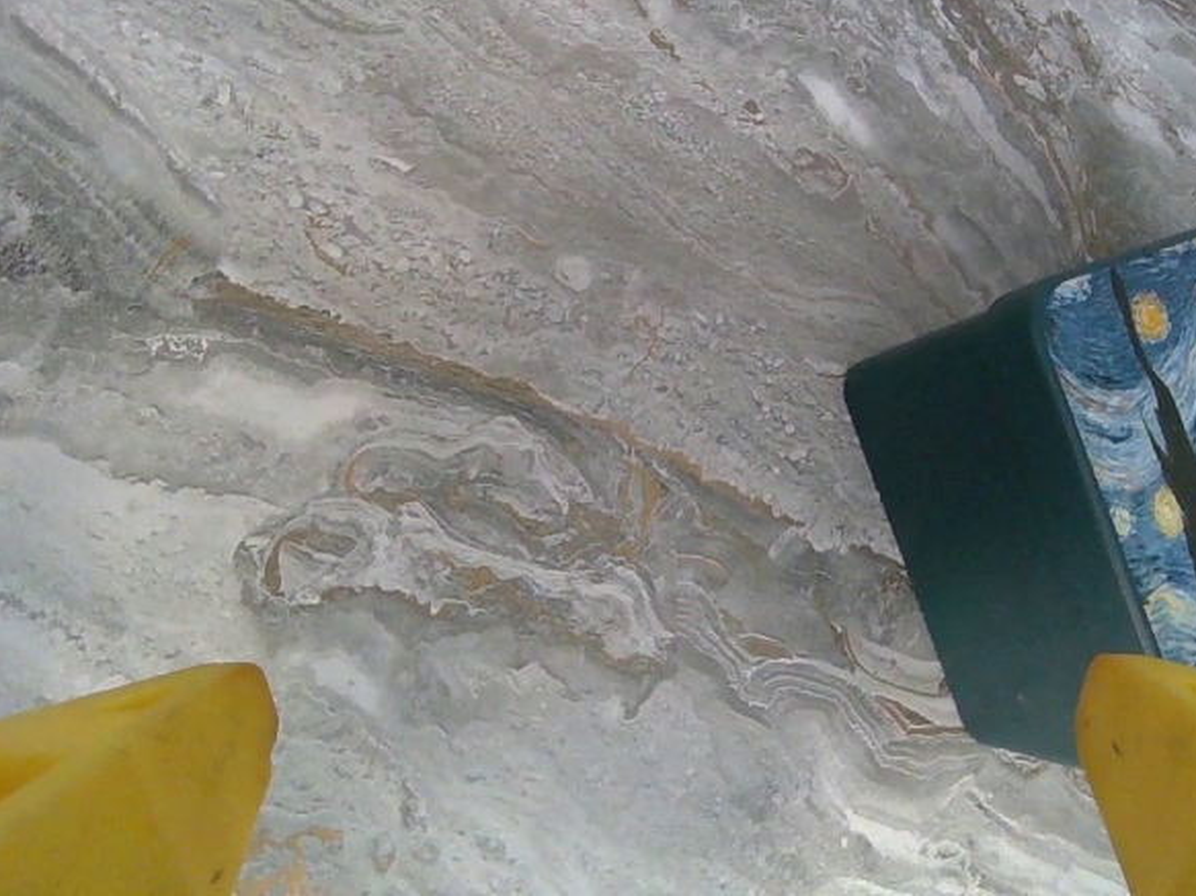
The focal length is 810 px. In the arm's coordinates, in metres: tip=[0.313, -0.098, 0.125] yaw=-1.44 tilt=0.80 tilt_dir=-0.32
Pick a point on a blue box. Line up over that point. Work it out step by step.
Blue box: pixel (979, 527)
Spot straight below the gripper: (482, 659)
Error right in the picture ≈ 0.119 m
Error up in the picture ≈ 0.032 m
Picture right, in the arm's axes = (cos(yaw), sin(yaw)) = (cos(-1.44), sin(-1.44)) = (0.130, -0.991)
Picture up, in the arm's axes = (-sin(yaw), cos(yaw)) = (0.991, 0.130)
Move = error right × picture right + error up × picture up = 0.119 × (0.130, -0.991) + 0.032 × (0.991, 0.130) = (0.047, -0.114) m
New position = tip + move = (0.313, -0.098) + (0.047, -0.114) = (0.360, -0.212) m
Length of the move = √(0.047² + (-0.114)²) = 0.123 m
Lined up to begin with (within 0.02 m)? 0.123 ≥ 0.02, so no
